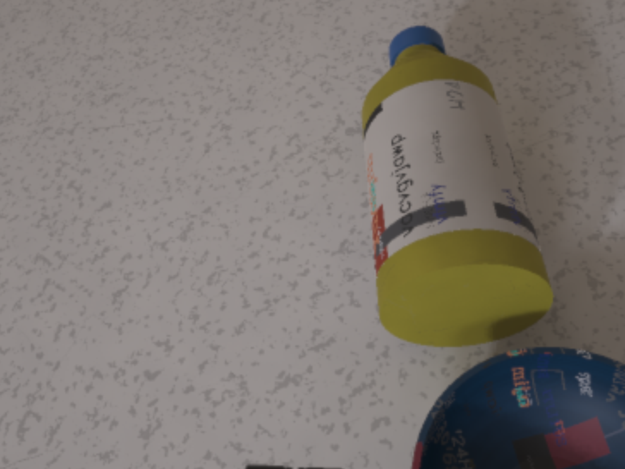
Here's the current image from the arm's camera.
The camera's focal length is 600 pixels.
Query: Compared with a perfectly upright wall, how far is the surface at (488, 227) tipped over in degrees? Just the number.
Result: 70
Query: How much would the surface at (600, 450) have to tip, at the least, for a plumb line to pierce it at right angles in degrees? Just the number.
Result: 30
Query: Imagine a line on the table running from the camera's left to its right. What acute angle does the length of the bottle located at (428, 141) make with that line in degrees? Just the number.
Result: 89
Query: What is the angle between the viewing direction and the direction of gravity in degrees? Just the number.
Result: 37
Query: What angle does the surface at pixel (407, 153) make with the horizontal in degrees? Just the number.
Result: 24
